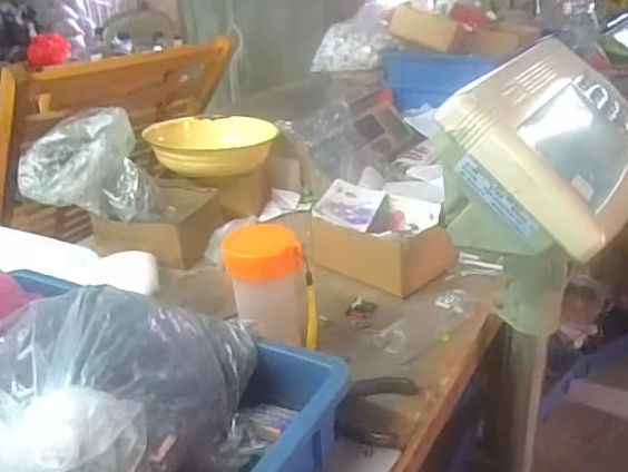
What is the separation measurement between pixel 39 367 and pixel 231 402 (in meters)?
0.14

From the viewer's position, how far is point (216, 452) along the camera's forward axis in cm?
44.9

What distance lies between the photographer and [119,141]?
2.713 ft

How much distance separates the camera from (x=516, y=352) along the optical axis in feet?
2.16

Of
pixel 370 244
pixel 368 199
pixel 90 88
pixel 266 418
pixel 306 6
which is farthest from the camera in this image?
pixel 306 6

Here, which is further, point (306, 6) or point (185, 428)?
point (306, 6)

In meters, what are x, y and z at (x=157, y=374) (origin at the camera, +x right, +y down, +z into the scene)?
(-0.105, 0.093, 0.424)

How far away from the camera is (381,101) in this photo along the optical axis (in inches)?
49.25

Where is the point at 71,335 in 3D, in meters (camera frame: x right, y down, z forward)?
(-0.172, 0.071, 0.447)

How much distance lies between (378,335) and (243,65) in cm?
102.0

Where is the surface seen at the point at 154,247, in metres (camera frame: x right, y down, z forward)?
(-0.213, 0.016, 0.838)

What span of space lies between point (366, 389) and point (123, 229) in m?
0.41

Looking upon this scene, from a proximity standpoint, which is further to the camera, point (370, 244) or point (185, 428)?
point (370, 244)

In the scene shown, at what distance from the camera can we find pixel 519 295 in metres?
0.63

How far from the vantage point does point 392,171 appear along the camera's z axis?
1087mm

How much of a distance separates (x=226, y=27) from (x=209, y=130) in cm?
58.0

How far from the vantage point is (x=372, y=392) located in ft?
1.92

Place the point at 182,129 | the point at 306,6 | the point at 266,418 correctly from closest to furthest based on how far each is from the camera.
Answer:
the point at 266,418 → the point at 182,129 → the point at 306,6

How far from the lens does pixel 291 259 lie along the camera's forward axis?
1.943 ft

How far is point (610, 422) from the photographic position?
1416mm

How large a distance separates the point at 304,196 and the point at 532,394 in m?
0.49

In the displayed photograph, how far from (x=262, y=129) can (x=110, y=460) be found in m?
0.74

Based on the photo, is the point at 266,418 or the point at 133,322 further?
the point at 266,418
